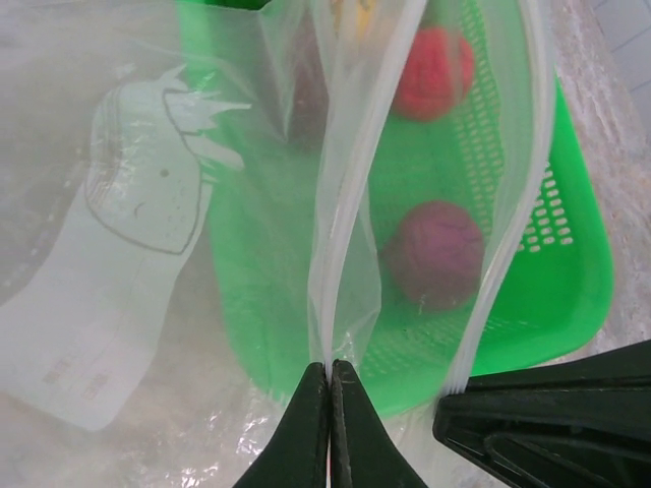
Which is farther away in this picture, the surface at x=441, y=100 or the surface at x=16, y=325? the surface at x=441, y=100
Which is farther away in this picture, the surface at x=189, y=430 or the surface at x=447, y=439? the surface at x=189, y=430
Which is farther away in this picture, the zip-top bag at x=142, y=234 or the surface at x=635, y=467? the zip-top bag at x=142, y=234
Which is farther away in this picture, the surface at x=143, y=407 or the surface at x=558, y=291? the surface at x=558, y=291
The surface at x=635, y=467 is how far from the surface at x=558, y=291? approx. 19.6 cm
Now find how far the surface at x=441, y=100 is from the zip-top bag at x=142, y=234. approx. 24.8 cm
